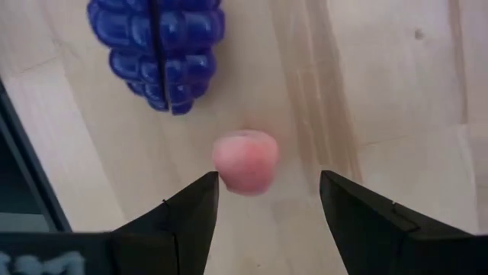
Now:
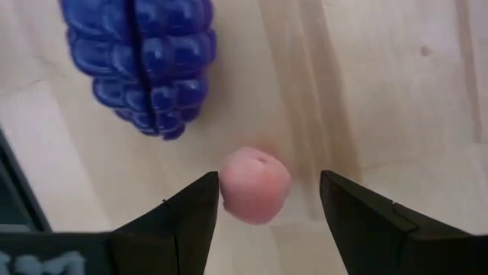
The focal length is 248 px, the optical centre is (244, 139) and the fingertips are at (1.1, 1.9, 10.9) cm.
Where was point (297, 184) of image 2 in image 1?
[296, 160]
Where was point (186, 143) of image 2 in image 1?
[193, 120]
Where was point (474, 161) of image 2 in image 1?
[461, 137]
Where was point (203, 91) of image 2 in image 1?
[211, 68]
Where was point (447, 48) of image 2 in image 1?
[439, 32]
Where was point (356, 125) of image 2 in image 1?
[353, 105]
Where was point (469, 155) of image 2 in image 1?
[456, 132]
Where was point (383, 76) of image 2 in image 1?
[379, 59]
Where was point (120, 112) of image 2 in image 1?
[133, 86]
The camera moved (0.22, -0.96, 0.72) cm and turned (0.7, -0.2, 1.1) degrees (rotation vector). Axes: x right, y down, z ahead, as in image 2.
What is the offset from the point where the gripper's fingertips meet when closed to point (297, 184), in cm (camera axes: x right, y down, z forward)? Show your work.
In image 1: (296, 160)
Lens distortion: small
Corrected for the turn = (296, 160) rotated by (-0.7, 0.2, -1.1) degrees = (297, 162)
Parallax in y = 162 - 184 = -22 px
Pixels from centre = 162 - 139 = 23 px
Depth = (focal length * move down - pixels from centre * move ahead) / parallax = (248 * (-0.96) - 23 * 0.72) / (-22) = (-238.08 - 16.56) / (-22) = -254.64 / (-22) = 11.6 cm
Right of the camera = (x - centre x) * depth / focal length = (297 - 244) * 11.6 / 248 = 2.5 cm
Down from the camera = (y - centre y) * depth / focal length = (184 - 139) * 11.6 / 248 = 2.1 cm
From the fingertips = (right, down, depth) - fingertips = (2.5, 2.1, 11.6) - (1.1, 1.9, 10.9) = (1.4, 0.2, 0.7) cm
If I closed now, would that point be between the fingertips? maybe
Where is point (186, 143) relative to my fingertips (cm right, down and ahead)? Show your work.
In image 1: (193, 120)
Lens distortion: small
Corrected for the turn = (193, 120) rotated by (-0.7, 0.2, -1.1) degrees = (194, 124)
Parallax in y = 124 - 143 = -19 px
Pixels from centre = 124 - 139 = -15 px
Depth = (focal length * move down - pixels from centre * move ahead) / parallax = (248 * (-0.96) - (-15) * 0.72) / (-19) = (-238.08 - (-10.8)) / (-19) = -227.28 / (-19) = 12.0 cm
Right of the camera = (x - centre x) * depth / focal length = (186 - 244) * 12.0 / 248 = -2.8 cm
Down from the camera = (y - centre y) * depth / focal length = (143 - 139) * 12.0 / 248 = 0.2 cm
From the fingertips = (right, down, depth) - fingertips = (-2.8, 0.2, 12.0) - (1.1, 1.9, 10.9) = (-3.9, -1.7, 1.1) cm
If I closed now, would that point be between the fingertips? maybe
